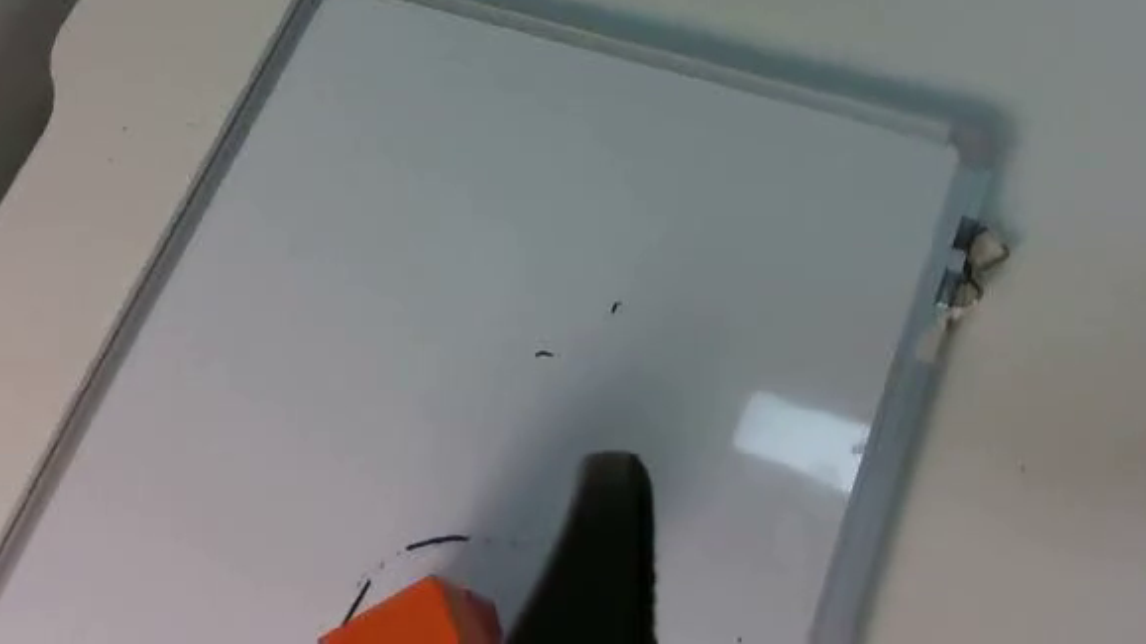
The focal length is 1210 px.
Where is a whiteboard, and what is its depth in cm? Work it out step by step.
Pixel: (484, 246)
Edge pixels: (137, 298), (894, 491)
Span in the image = sqrt((894 - 137)^2 + (491 - 298)^2) = 781 px
True span ≈ 38.7 cm
Depth = focal length * true span / span in the image = 1210 * 38.7 / 781 = 60.0 cm
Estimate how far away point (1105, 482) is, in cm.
52.4
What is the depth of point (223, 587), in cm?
56.5
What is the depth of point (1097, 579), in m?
0.510
